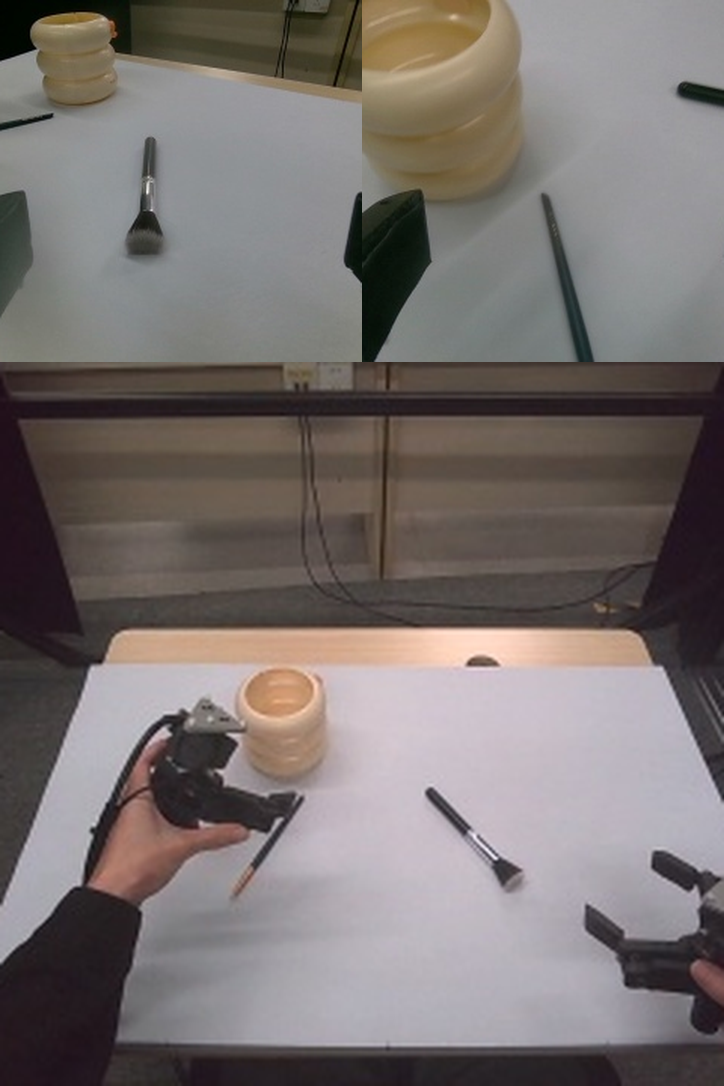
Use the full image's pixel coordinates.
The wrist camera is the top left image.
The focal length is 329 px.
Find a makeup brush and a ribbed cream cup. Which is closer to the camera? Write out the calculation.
Makeup brush: pixel (145, 187), depth ≈ 26.6 cm
Ribbed cream cup: pixel (71, 57), depth ≈ 39.4 cm
Comparison: 26.6 < 39.4
Closer: makeup brush
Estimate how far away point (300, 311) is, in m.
0.181
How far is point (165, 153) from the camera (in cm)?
32.6
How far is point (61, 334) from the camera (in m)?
0.178
